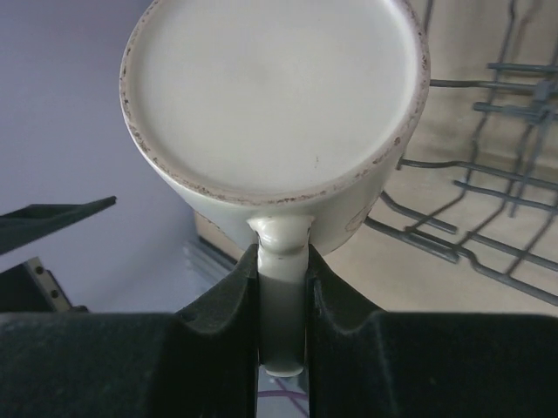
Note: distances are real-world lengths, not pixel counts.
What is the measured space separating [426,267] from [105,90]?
0.533 metres

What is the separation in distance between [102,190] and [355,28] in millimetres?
587

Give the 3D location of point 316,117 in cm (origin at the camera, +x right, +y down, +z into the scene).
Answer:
(0.9, -2.6, 9.1)

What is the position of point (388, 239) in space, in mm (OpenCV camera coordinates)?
(105, 27, 347)

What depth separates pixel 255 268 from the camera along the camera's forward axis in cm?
11.0

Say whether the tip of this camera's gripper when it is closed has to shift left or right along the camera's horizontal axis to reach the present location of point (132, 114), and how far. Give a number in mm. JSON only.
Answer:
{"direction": "left", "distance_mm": 42}

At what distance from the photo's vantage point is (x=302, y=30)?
97mm

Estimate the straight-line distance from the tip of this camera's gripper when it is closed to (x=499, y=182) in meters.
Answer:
0.194

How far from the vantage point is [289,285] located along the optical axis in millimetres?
103

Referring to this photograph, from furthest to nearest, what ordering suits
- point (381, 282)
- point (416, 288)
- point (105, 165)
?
point (105, 165)
point (381, 282)
point (416, 288)

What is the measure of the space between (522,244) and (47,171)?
0.612 metres

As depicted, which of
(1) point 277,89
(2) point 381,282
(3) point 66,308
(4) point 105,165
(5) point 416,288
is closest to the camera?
(1) point 277,89

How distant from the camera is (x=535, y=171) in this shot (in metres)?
0.232

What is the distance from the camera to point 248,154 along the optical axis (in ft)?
0.299

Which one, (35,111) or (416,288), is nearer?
(416,288)

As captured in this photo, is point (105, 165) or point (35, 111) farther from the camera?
point (105, 165)

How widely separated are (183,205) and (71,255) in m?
0.216

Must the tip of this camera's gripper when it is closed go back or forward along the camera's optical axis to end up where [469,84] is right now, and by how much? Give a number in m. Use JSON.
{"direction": "forward", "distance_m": 0.097}

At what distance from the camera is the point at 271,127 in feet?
0.302

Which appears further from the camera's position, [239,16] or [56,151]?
[56,151]

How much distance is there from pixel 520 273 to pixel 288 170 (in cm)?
25.8

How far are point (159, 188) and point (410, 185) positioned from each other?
1.596 feet

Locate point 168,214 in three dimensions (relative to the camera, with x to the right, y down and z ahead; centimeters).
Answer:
(-23.1, 0.2, 68.0)

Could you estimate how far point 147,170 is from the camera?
62.0 cm

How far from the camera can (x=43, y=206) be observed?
0.235 meters

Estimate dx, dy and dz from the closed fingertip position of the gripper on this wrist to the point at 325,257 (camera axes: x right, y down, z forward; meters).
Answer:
(0.052, 0.039, 0.278)

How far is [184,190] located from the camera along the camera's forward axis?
92 millimetres
